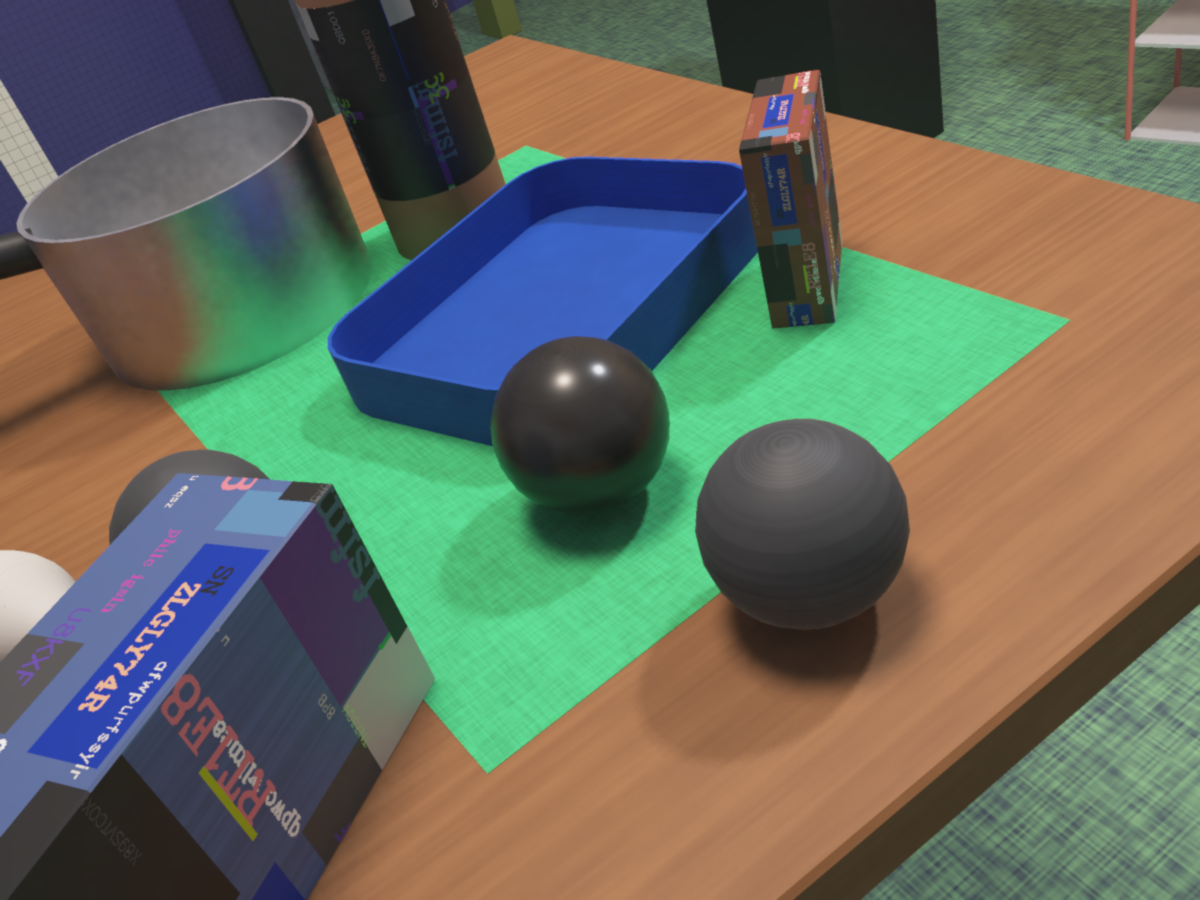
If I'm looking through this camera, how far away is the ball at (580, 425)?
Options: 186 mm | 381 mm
381 mm

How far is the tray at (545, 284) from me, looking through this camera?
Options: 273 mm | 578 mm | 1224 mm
578 mm

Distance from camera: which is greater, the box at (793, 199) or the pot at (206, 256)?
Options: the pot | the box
the pot

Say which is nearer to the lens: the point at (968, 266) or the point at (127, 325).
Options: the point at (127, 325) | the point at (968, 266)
the point at (968, 266)

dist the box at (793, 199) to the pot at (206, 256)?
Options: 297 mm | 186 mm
297 mm

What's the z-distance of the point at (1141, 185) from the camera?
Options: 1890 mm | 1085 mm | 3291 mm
1890 mm

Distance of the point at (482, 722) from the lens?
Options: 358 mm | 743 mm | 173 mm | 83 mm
358 mm

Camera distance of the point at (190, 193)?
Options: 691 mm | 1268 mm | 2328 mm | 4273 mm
691 mm

